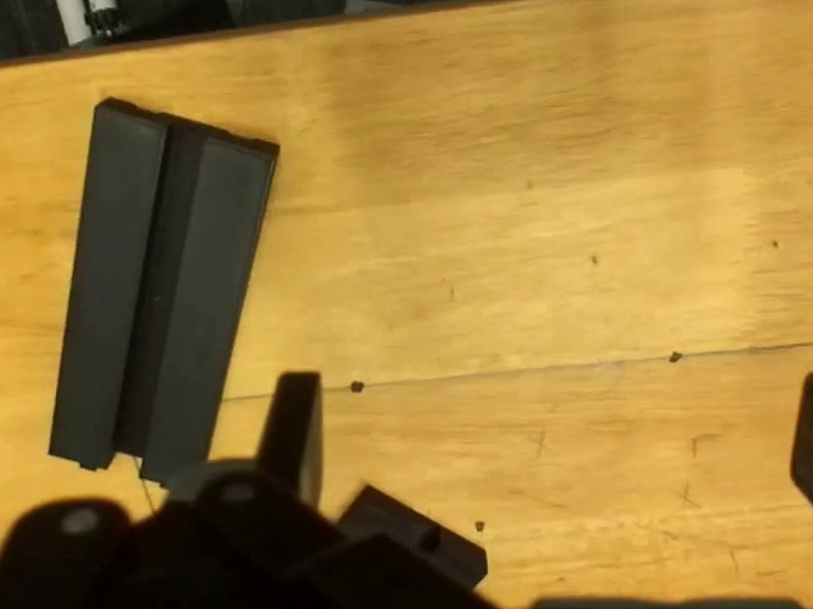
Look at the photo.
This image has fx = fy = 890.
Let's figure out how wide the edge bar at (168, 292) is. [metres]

0.064

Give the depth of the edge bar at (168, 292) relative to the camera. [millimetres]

336

